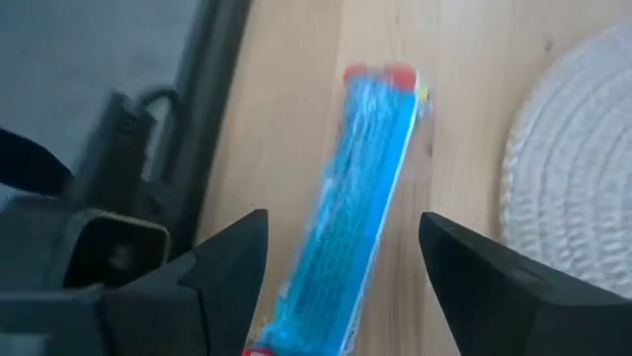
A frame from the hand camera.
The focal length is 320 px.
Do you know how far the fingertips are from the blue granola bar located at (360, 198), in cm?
1.4cm.
